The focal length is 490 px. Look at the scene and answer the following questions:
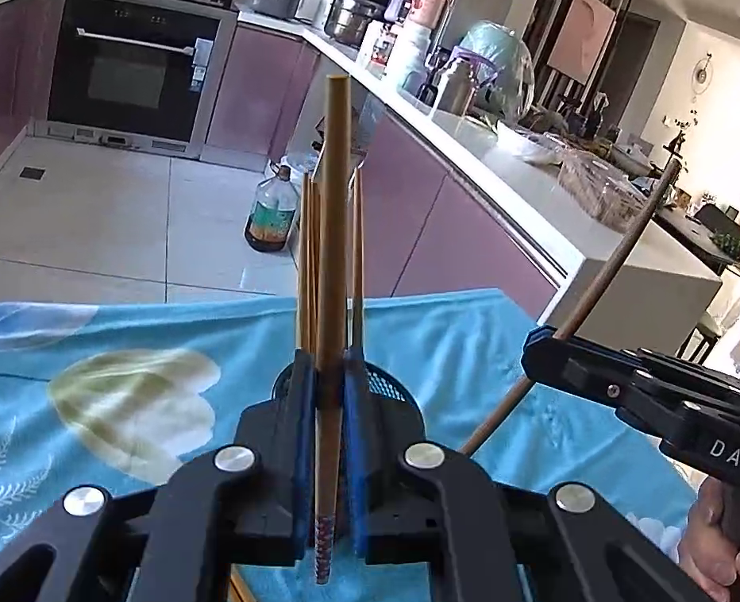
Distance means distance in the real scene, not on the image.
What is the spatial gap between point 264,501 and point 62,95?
2.448m

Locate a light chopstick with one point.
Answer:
(337,233)

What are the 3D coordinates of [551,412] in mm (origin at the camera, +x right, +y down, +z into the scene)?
(193, 122, 487)

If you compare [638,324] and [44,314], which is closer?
[44,314]

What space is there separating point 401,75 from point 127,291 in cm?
110.6

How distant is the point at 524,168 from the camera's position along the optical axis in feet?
3.362

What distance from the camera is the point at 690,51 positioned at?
11.878ft

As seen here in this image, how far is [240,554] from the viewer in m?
0.072

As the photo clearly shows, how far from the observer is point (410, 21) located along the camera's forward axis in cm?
160.7

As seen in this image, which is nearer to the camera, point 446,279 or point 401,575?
point 401,575

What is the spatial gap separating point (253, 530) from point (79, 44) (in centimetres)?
237.3

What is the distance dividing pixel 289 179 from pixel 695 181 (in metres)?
4.373

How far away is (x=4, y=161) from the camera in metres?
1.596

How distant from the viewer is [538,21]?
3.032 meters

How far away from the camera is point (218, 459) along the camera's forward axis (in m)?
0.081

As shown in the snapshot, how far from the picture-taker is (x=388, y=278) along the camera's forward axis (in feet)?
4.088

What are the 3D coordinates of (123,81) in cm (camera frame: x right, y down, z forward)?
(-114.2, -100.2, 189.6)

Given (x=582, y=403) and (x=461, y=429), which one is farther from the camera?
(x=582, y=403)
